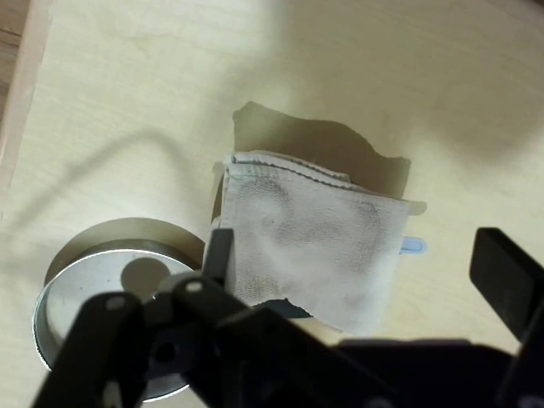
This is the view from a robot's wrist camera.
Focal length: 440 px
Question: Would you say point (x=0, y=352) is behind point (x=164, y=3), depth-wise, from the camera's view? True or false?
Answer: True.

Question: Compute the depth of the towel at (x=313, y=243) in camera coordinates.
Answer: I'd say 45.7 centimeters.

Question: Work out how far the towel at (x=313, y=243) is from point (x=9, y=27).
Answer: It comes to 106.4 centimeters.

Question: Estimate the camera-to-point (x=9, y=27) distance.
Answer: About 110.2 centimeters from the camera.

